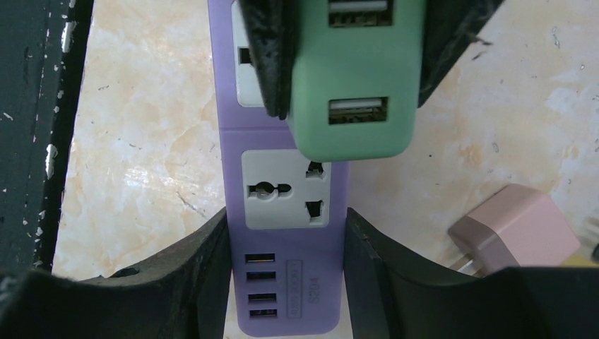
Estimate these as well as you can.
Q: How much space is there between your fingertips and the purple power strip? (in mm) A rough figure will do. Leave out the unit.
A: 26
